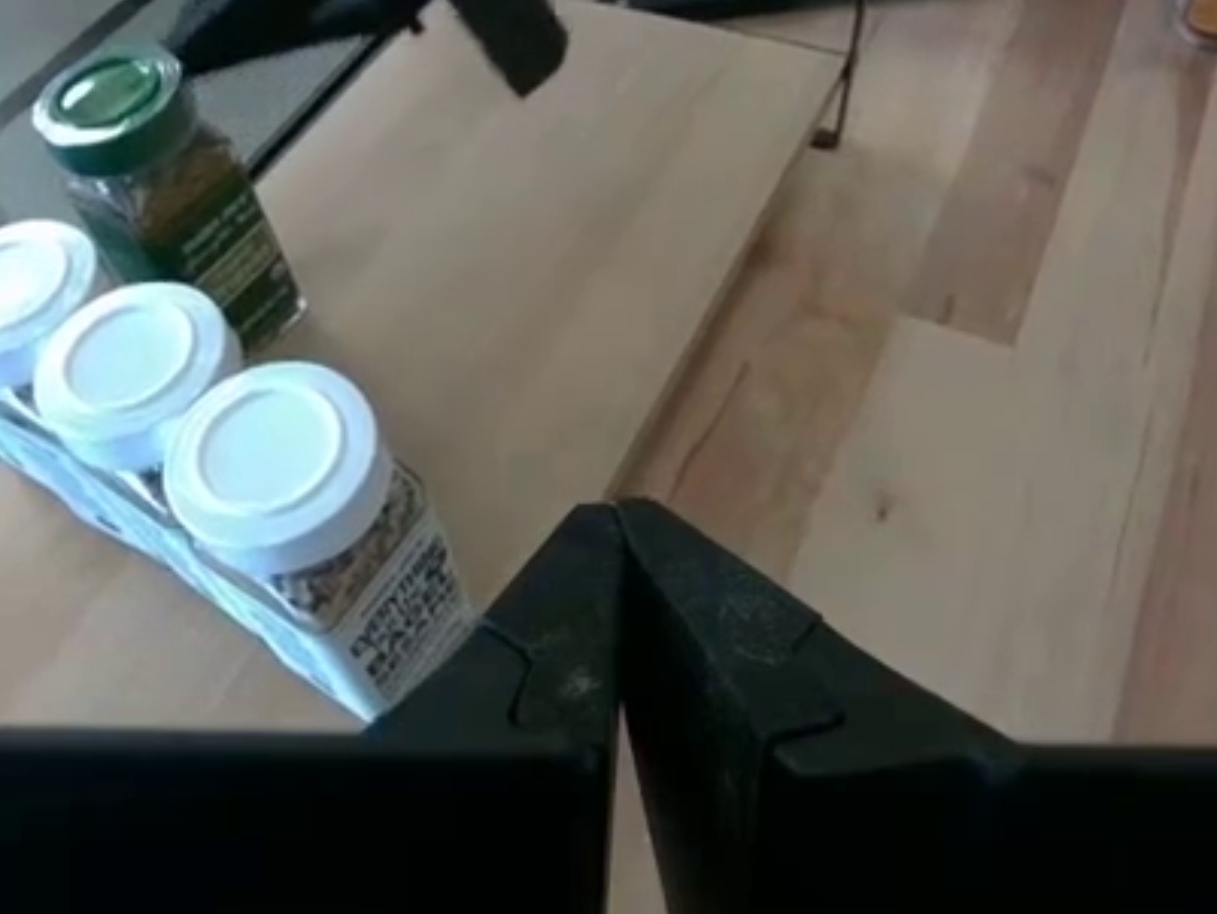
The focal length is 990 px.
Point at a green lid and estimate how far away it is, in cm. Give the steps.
Pixel: (113, 107)
Endpoints: (48, 147), (181, 80)
Apparent span = √((181 - 48)² + (147 - 80)²) = 149 px
Real span ≈ 4.1 cm
Distance from the camera = focal length × real span / apparent span = 990 × 4.1 / 149 = 27.2 cm
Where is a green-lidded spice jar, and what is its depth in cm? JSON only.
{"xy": [159, 183], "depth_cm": 29.2}
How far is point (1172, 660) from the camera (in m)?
0.297
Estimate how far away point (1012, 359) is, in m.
0.368
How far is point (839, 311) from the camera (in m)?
0.391
